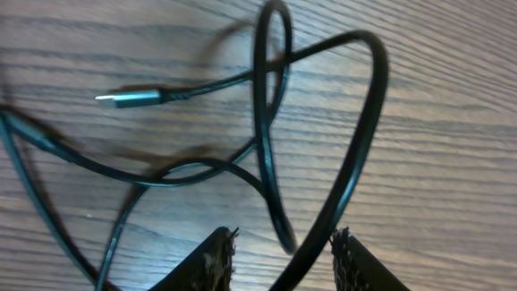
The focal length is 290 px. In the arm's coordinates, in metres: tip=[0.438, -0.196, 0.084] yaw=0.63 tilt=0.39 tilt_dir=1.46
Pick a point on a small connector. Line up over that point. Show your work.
Small connector: at (149, 96)
Going straight down, the gripper lands at: (246, 171)
Offset right in the image ≈ -0.052 m
Offset up in the image ≈ 0.046 m
Image right, in the arm's axes = (cos(yaw), sin(yaw)) = (cos(0.63), sin(0.63)) = (0.808, 0.589)
Image up, in the arm's axes = (-sin(yaw), cos(yaw)) = (-0.589, 0.808)
Move = offset right · image right + offset up · image up = -0.052 · (0.808, 0.589) + 0.046 · (-0.589, 0.808) = (-0.069, 0.007) m
New position = tip + move = (0.438, -0.196) + (-0.069, 0.007) = (0.369, -0.189) m
Distance to move = √((-0.069)² + 0.007²) = 0.069 m
Already lined up (within 0.02 m)? 0.069 ≥ 0.02, so no
